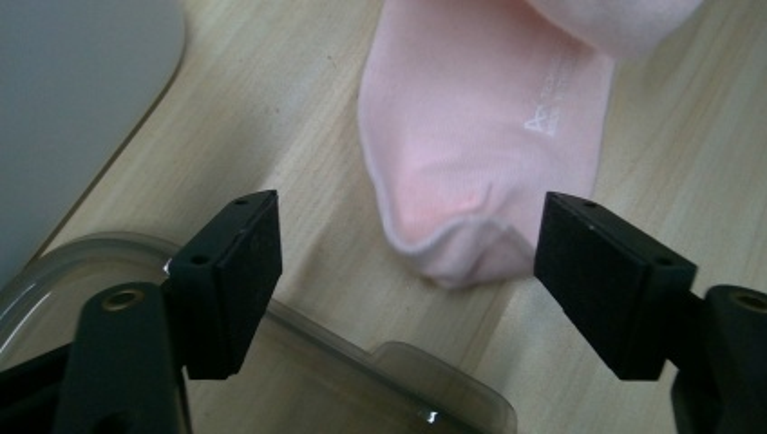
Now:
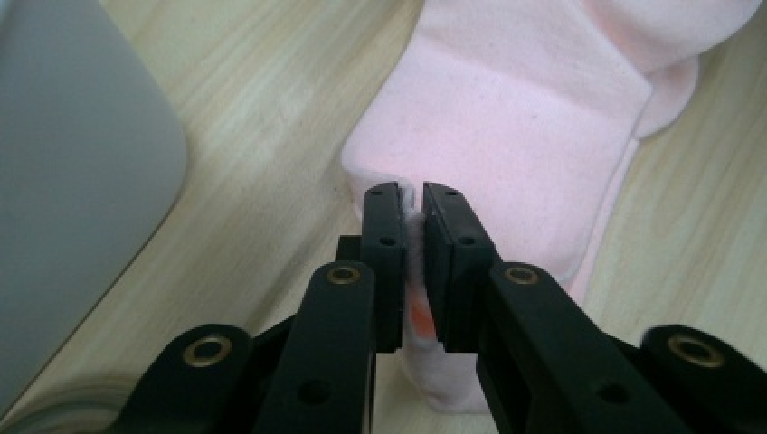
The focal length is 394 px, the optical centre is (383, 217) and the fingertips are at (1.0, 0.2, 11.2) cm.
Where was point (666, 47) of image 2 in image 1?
out of view
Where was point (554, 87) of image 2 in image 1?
out of view
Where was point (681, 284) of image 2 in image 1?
[679, 129]
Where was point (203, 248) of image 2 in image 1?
[205, 115]
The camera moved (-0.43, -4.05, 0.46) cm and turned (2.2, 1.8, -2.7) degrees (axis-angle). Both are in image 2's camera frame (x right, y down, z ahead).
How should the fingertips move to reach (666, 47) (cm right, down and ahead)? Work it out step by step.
Same point in image 1: out of view, so can't triangulate
Depth by eye ≈ 13.0 cm
Right of the camera ≈ 9.5 cm
Down from the camera ≈ -5.7 cm
Offset = (right, down, depth) − fingertips = (9.5, -5.7, 13.0) − (1.0, 0.2, 11.2) = (8.5, -5.9, 1.8) cm
Between the fingers? no
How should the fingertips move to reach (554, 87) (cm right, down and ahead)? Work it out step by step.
Same point in image 1: out of view, so can't triangulate
Depth by eye ≈ 13.3 cm
Right of the camera = (x − centre x) × depth ÷ focal length = (554 − 383) × 13.3 ÷ 394 = 5.8 cm
Down from the camera = (y − centre y) × depth ÷ focal length = (87 − 217) × 13.3 ÷ 394 = -4.4 cm
Offset = (right, down, depth) − fingertips = (5.8, -4.4, 13.3) − (1.0, 0.2, 11.2) = (4.8, -4.6, 2.1) cm
Between the fingers? no
